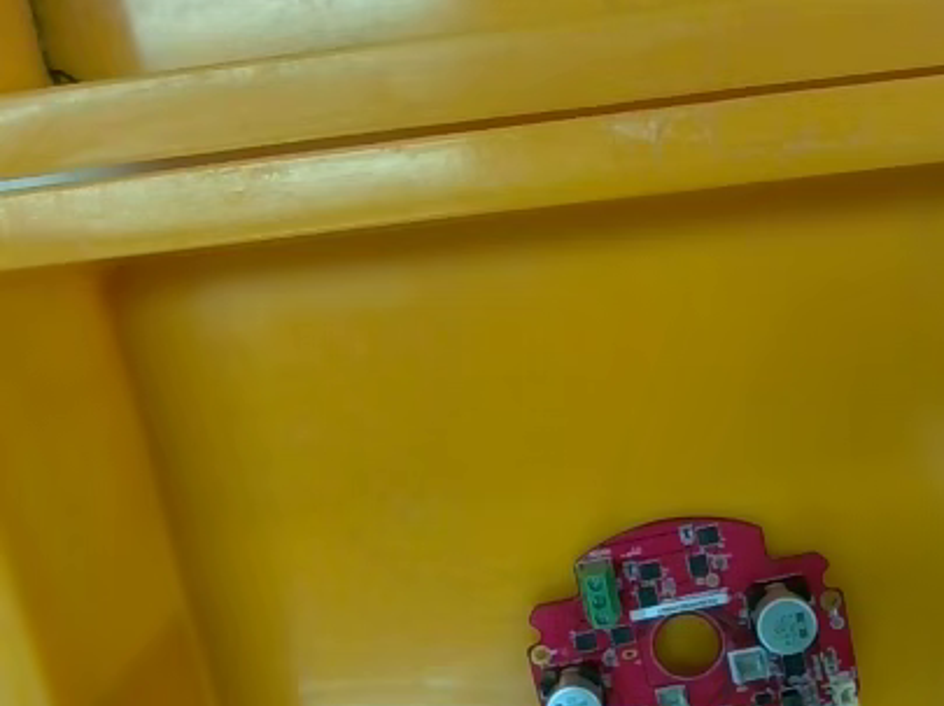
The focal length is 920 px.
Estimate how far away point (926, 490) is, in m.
0.253
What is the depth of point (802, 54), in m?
0.163
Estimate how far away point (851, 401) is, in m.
0.246
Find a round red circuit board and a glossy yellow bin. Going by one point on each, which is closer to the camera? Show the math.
Round red circuit board: at (693, 662), depth ≈ 26.8 cm
Glossy yellow bin: at (530, 157), depth ≈ 17.1 cm
Depths: 17.1 < 26.8
Closer to the camera: glossy yellow bin
